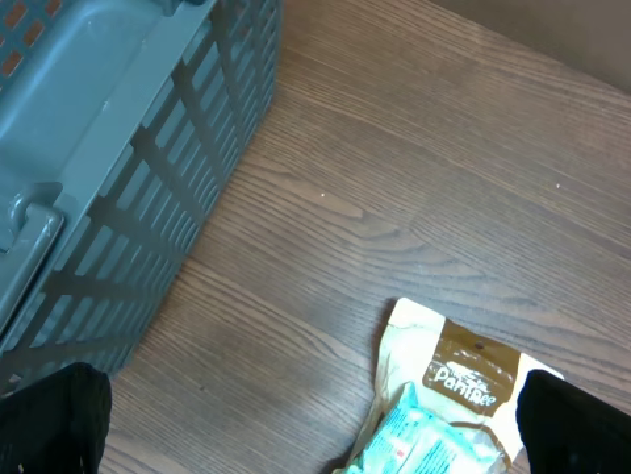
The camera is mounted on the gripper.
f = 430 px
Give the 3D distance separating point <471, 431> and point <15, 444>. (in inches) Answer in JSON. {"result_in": 13.5}
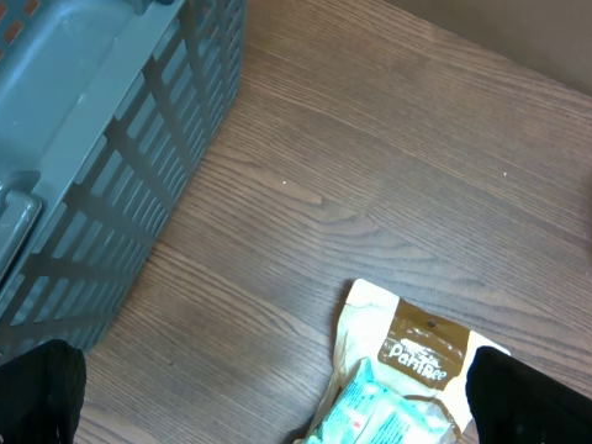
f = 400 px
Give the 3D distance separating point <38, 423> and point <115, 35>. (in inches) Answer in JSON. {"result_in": 17.7}
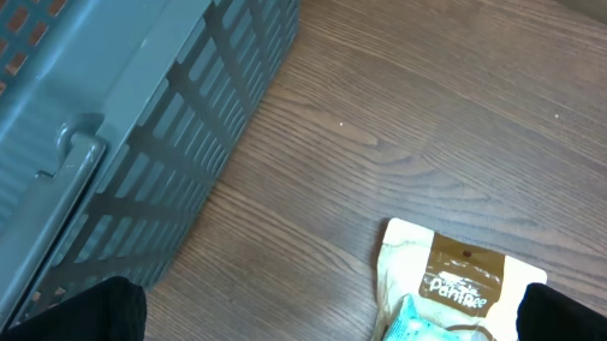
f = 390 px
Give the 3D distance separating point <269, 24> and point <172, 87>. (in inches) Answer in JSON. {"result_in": 4.8}
